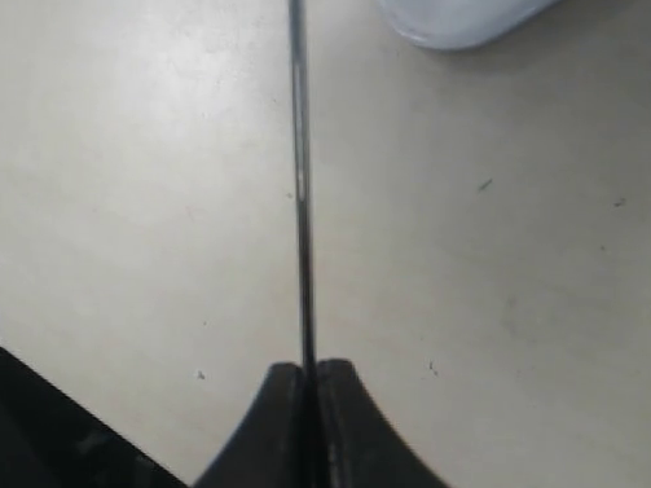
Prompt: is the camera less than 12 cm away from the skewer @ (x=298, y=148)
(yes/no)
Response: No.

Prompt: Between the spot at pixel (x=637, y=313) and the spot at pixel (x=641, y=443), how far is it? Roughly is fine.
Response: Approximately 4 cm.

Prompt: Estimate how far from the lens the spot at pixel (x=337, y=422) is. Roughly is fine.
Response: 9 cm from the camera.

